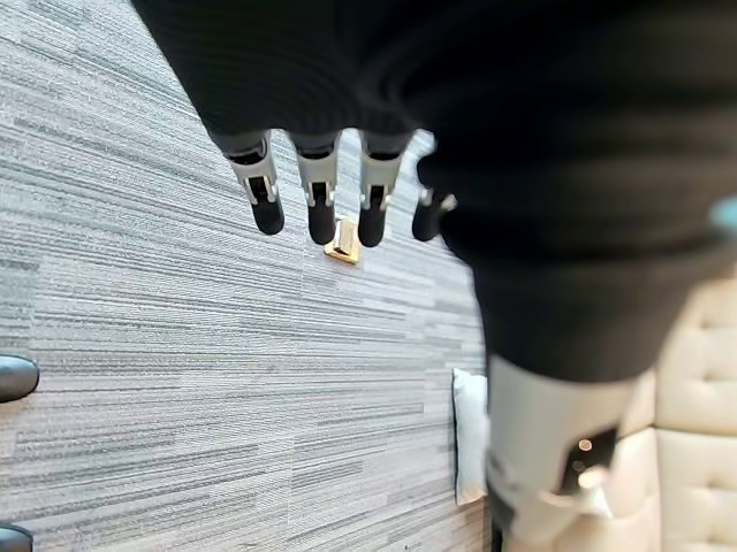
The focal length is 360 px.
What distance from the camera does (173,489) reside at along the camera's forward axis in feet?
1.881

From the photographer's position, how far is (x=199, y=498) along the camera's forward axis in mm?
603

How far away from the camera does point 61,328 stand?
1.578 ft

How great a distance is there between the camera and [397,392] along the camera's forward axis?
937mm

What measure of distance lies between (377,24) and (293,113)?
1.36 inches

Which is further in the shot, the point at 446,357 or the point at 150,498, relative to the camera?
the point at 446,357

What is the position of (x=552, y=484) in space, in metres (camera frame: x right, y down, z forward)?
(0.031, 0.033, 0.063)

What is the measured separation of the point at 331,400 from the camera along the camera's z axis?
0.797 meters

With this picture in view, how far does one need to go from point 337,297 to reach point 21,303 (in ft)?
1.674

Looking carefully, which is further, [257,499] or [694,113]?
[257,499]

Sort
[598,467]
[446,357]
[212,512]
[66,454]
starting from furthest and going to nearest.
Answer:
[446,357]
[212,512]
[66,454]
[598,467]

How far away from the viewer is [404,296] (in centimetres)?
96.2

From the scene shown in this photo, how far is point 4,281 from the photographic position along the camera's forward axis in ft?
1.460

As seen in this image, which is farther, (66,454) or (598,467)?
(66,454)

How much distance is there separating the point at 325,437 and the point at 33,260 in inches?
22.84

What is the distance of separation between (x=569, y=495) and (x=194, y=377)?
2.102ft

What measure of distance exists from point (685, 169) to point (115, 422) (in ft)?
2.166

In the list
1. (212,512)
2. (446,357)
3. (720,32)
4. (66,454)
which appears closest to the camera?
(720,32)

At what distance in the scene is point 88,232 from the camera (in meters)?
0.504

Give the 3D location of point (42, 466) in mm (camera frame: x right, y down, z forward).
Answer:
(-431, 218, 462)

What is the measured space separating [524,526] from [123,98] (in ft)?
2.304

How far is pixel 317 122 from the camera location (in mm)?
84

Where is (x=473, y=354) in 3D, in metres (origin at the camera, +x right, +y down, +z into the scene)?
(0.319, 0.188, 1.185)
